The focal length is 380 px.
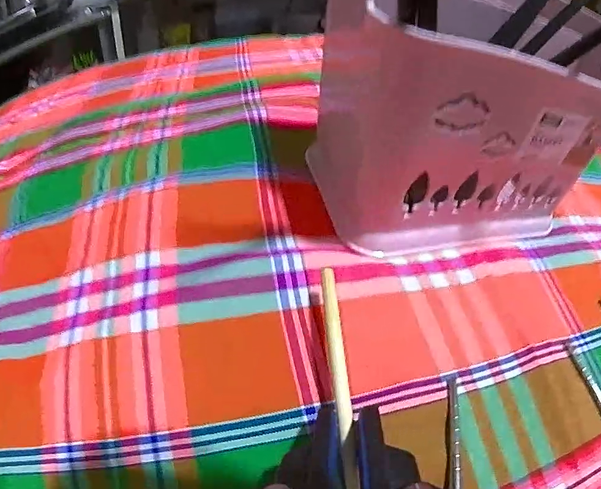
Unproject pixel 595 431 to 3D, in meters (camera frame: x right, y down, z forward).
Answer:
(0.135, 0.079, 0.117)

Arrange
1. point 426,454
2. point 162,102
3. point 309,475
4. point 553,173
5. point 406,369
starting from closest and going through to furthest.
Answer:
point 309,475, point 426,454, point 406,369, point 553,173, point 162,102

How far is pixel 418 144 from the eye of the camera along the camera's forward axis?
13.8cm

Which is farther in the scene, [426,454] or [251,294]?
[251,294]

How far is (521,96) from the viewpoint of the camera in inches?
4.82

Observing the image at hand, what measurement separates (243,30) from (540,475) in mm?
1522

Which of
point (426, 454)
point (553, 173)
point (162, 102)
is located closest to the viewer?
point (426, 454)

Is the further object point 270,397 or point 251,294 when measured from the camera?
point 251,294

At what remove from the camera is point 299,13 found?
4.241ft

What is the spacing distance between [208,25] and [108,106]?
1.177 meters

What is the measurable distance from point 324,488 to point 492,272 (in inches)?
5.80

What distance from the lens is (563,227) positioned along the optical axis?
0.678 feet

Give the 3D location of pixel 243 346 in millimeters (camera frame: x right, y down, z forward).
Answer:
(-23, 39, 143)

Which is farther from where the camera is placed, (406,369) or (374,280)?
(374,280)

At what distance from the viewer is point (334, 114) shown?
0.586 ft

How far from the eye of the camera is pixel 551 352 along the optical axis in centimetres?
14.4

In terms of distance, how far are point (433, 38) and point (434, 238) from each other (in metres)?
0.108

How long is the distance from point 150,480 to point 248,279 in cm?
9.2

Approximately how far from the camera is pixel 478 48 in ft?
0.340

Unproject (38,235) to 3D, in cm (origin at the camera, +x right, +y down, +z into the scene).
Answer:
(-15.1, -1.4, 18.0)

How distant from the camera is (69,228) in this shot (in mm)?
182

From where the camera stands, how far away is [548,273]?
0.584 feet

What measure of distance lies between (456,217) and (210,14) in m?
1.390
